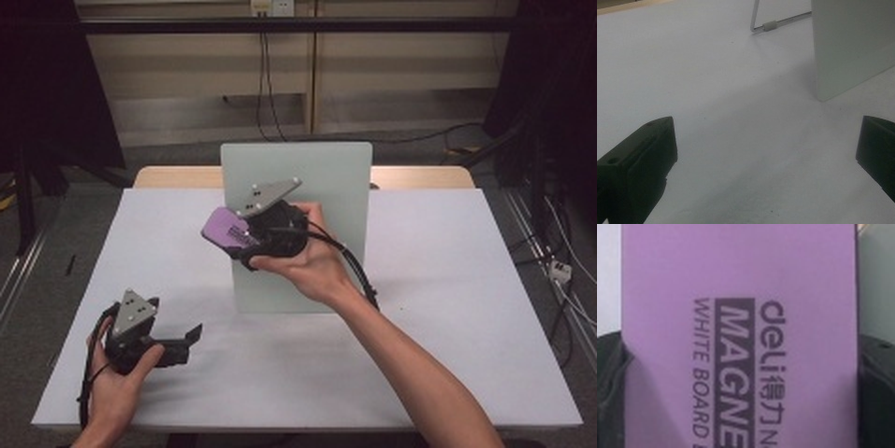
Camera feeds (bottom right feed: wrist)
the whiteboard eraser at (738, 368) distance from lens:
0.081 m
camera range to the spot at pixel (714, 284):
0.083 m
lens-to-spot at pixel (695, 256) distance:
0.083 m
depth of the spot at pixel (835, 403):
0.081 m
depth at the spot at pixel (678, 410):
0.081 m
